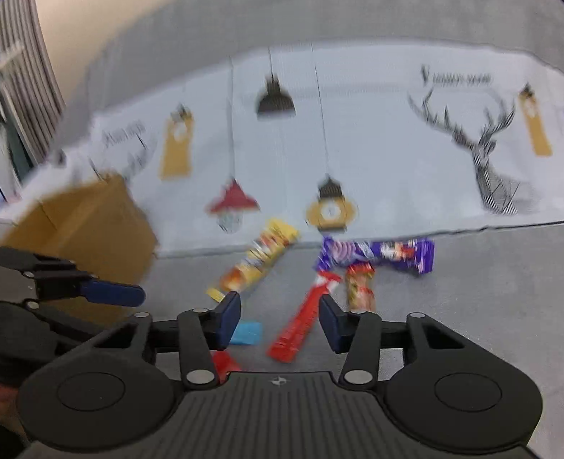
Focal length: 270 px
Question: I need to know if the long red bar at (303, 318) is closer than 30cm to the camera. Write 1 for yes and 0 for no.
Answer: 1

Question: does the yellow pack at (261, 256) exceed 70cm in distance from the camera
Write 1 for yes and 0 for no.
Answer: 0

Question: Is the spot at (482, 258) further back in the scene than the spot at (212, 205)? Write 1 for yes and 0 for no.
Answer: 0

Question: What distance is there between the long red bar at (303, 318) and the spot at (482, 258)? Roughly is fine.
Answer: 21cm.

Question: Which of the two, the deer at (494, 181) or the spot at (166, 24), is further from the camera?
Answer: The spot at (166, 24).

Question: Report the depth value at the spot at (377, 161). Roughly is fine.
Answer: 34cm.

